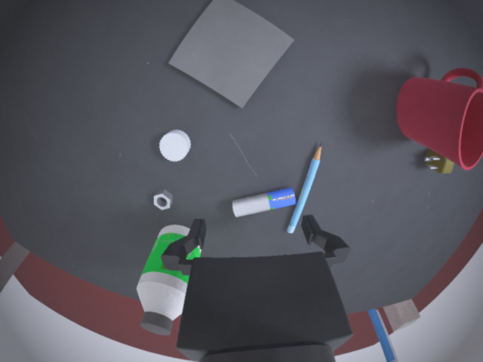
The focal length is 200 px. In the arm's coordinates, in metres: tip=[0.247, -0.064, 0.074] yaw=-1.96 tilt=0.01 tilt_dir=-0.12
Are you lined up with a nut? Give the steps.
Nut: at (161, 203)
Going straight down, the gripper lands at: (252, 205)
Error right in the image ≈ -0.103 m
Error up in the image ≈ -0.004 m
Image right, in the arm's axes = (cos(yaw), sin(yaw)) = (cos(-1.96), sin(-1.96)) = (-0.379, -0.925)
Image up, in the arm's axes = (-sin(yaw), cos(yaw)) = (0.925, -0.379)
Move = error right · image right + error up · image up = -0.103 · (-0.379, -0.925) + (-0.004) · (0.925, -0.379) = (0.035, 0.097) m
Target = tip + move = (0.247, -0.064) + (0.035, 0.097) = (0.282, 0.033) m
Distance to move = √(0.035² + 0.097²) = 0.103 m
Lined up (within 0.02 m)? 0.103 ≥ 0.02, so no
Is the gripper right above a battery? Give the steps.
Battery: at (263, 202)
Going straight down, the gripper lands at: (252, 205)
Error right in the image ≈ 0.011 m
Error up in the image ≈ 0.002 m
Image right, in the arm's axes = (cos(yaw), sin(yaw)) = (cos(-1.96), sin(-1.96)) = (-0.379, -0.925)
Image up, in the arm's axes = (-sin(yaw), cos(yaw)) = (0.925, -0.379)
Move = error right · image right + error up · image up = 0.011 · (-0.379, -0.925) + 0.002 · (0.925, -0.379) = (-0.002, -0.011) m
Target = tip + move = (0.247, -0.064) + (-0.002, -0.011) = (0.245, -0.075) m
Distance to move = √((-0.002)² + (-0.011)²) = 0.011 m
Lined up (within 0.02 m)? 0.011 < 0.02, so yes
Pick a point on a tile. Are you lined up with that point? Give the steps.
Tile: at (231, 50)
Going straight down, the gripper lands at: (252, 205)
Error right in the image ≈ -0.016 m
Error up in the image ≈ 0.147 m
Image right, in the arm's axes = (cos(yaw), sin(yaw)) = (cos(-1.96), sin(-1.96)) = (-0.379, -0.925)
Image up, in the arm's axes = (-sin(yaw), cos(yaw)) = (0.925, -0.379)
Move = error right · image right + error up · image up = -0.016 · (-0.379, -0.925) + 0.147 · (0.925, -0.379) = (0.142, -0.041) m
Target = tip + move = (0.247, -0.064) + (0.142, -0.041) = (0.389, -0.105) m
Distance to move = √(0.142² + (-0.041)²) = 0.148 m
Lined up (within 0.02 m)? 0.148 ≥ 0.02, so no
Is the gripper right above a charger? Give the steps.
Charger: at (438, 163)
Going straight down, the gripper lands at: (252, 205)
Error right in the image ≈ 0.245 m
Error up in the image ≈ 0.050 m
Image right, in the arm's axes = (cos(yaw), sin(yaw)) = (cos(-1.96), sin(-1.96)) = (-0.379, -0.925)
Image up, in the arm's axes = (-sin(yaw), cos(yaw)) = (0.925, -0.379)
Move = error right · image right + error up · image up = 0.245 · (-0.379, -0.925) + 0.050 · (0.925, -0.379) = (-0.047, -0.246) m
Target = tip + move = (0.247, -0.064) + (-0.047, -0.246) = (0.200, -0.310) m
Distance to move = √((-0.047)² + (-0.246)²) = 0.250 m
Lined up (within 0.02 m)? 0.250 ≥ 0.02, so no
